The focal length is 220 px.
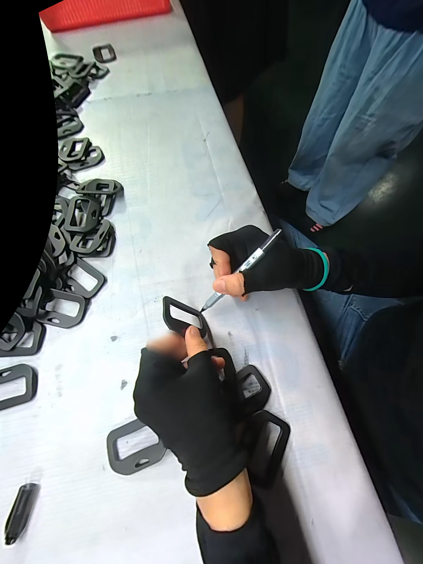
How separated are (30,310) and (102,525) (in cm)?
22.6

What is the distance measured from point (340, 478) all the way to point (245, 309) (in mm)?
182

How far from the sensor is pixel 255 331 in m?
0.26

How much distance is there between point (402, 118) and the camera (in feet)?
2.09

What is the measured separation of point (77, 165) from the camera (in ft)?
1.17

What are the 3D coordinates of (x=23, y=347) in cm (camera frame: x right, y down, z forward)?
(-21.8, 7.6, 25.7)

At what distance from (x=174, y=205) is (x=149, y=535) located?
1.198 feet

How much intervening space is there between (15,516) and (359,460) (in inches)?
12.74

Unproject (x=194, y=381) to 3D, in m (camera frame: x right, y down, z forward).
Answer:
(-0.014, 0.081, 0.181)

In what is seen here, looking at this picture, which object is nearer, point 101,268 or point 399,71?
point 101,268

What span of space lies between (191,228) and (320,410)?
0.874 feet

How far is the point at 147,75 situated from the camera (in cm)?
43.9

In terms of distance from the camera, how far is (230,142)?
37.7cm

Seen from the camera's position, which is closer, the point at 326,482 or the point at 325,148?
the point at 326,482

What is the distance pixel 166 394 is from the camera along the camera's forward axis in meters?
0.17

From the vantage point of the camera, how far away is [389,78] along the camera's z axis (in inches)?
23.18

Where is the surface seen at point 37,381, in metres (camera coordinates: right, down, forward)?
(-0.193, 0.111, 0.247)

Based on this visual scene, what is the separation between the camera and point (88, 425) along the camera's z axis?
0.23 m

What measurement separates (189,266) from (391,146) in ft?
2.84

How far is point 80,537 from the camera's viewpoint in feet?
0.66

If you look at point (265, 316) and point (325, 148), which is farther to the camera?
point (325, 148)

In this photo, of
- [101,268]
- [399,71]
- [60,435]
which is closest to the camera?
[60,435]

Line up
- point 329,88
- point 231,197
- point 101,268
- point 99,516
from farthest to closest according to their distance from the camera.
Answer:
point 329,88
point 231,197
point 101,268
point 99,516
